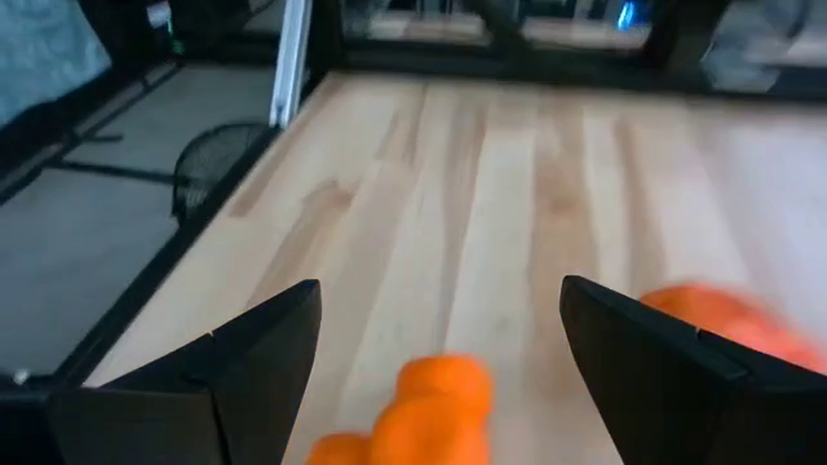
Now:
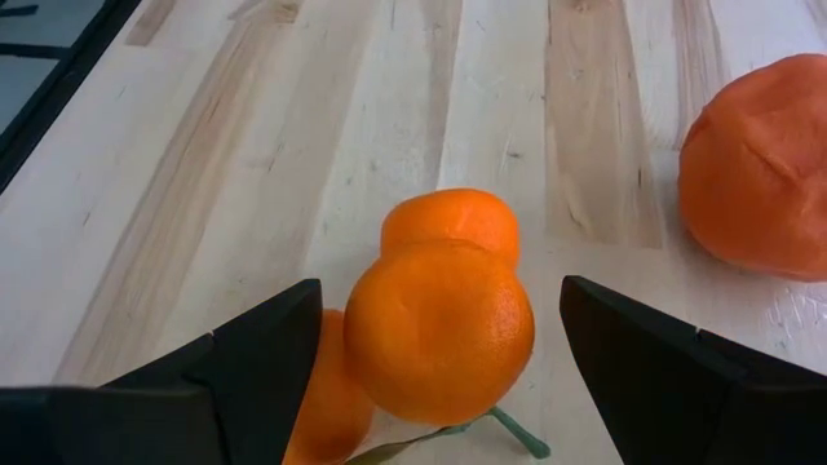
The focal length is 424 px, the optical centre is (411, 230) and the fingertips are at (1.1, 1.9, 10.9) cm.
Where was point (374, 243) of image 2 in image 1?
[391, 386]
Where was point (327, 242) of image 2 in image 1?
[361, 379]
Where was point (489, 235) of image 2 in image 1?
[468, 391]
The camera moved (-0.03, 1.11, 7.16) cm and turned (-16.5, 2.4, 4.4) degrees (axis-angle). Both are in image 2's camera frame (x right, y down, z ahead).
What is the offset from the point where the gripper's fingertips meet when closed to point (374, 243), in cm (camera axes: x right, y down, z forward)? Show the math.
Same point in image 1: (391, 386)
Lens distortion: small, but there's too little parallax to triangulate reliably
Estimated depth ≈ 16.4 cm
Right of the camera = (x - centre x) · depth / focal length = (374 - 411) · 16.4 / 424 = -1.4 cm
Down from the camera = (y - centre y) · depth / focal length = (243 - 230) · 16.4 / 424 = 0.5 cm
Offset = (right, down, depth) - fingertips = (-1.4, 0.5, 16.4) - (1.1, 1.9, 10.9) = (-2.5, -1.4, 5.5) cm
If I closed now, would that point be between the fingertips? no
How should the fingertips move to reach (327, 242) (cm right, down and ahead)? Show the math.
Same point in image 1: (361, 379)
Lens distortion: small
With the camera's turn undone = (361, 379) rotated by (16.5, -2.4, -4.4) degrees = (353, 256)
Shift in x = 353 - 327 = 26 px
Pixels from centre = 353 - 411 = -58 px
Depth = (focal length · move right - pixels from centre · move ahead) / shift = (424 · (-0.03) - (-58) · 7.16) / 26 = (-12.72 - (-415.28)) / 26 = 402.56 / 26 = 15.5 cm
Right of the camera = (x - centre x) · depth / focal length = (327 - 411) · 15.5 / 424 = -3.1 cm
Down from the camera = (y - centre y) · depth / focal length = (242 - 230) · 15.5 / 424 = 0.4 cm
Offset = (right, down, depth) - fingertips = (-3.1, 0.4, 15.5) - (1.1, 1.9, 10.9) = (-4.2, -1.5, 4.6) cm
If I closed now, would that point be between the fingertips? no
